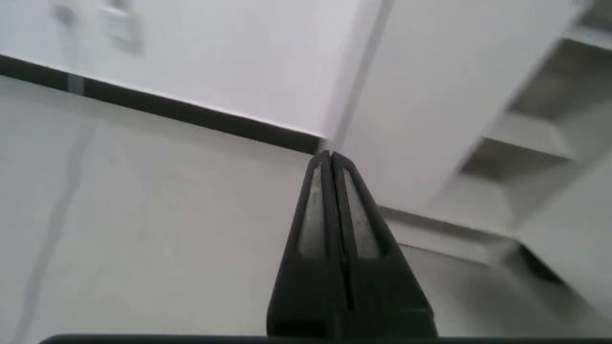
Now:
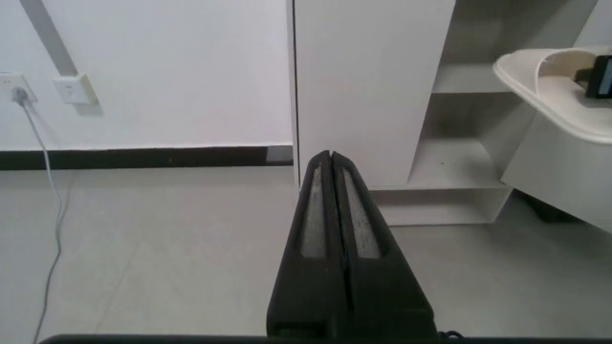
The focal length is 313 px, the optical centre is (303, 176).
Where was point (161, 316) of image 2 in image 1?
[162, 275]
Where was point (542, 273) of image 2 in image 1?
[520, 326]
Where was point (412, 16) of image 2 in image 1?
[496, 69]
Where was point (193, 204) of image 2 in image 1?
[211, 170]
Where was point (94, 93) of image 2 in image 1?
[138, 32]
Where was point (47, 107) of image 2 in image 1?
[86, 32]
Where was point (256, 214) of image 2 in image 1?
[270, 197]
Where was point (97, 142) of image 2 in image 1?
[128, 81]
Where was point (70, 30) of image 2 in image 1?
out of view
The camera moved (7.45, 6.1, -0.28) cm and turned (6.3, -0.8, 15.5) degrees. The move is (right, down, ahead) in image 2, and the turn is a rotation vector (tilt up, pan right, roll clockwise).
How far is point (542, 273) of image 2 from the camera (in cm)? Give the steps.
Same point in image 1: (520, 326)
Lens distortion: too large to triangulate
Depth by eye ≈ 66.8 cm
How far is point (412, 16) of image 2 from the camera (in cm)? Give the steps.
Same point in image 1: (496, 69)
Lens distortion: small
Corrected for the turn = (496, 69) rotated by (-6.3, 0.8, -15.5) degrees = (464, 59)
Shift in x = 464 - 412 = 52 px
Pixels from centre = 464 - 303 = 161 px
Depth = (focal length × move right - pixels from centre × move ahead) / shift = (313 × 7.45 - 161 × (-0.28)) / 52 = (2331.85 - (-45.08)) / 52 = 2376.93 / 52 = 45.7 cm
